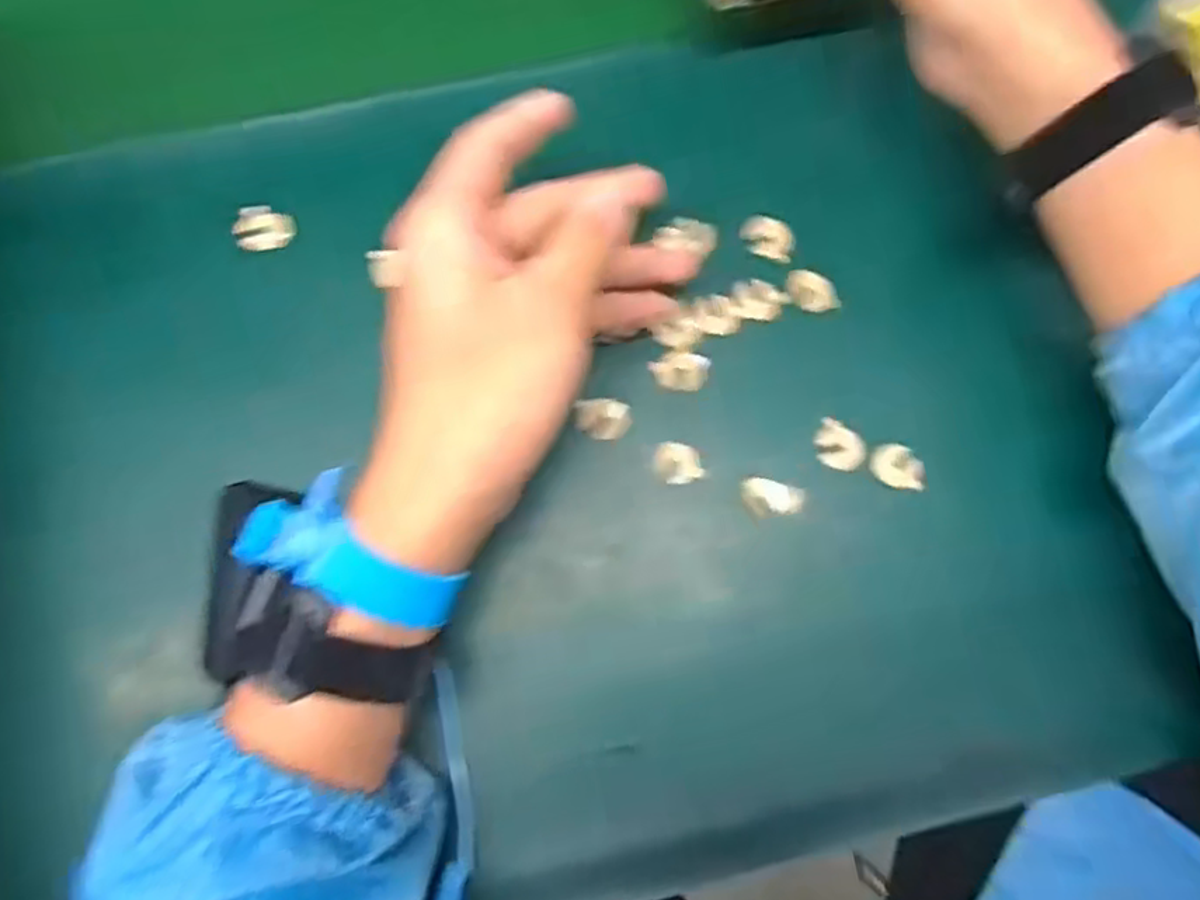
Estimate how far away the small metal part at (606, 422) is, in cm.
37.5
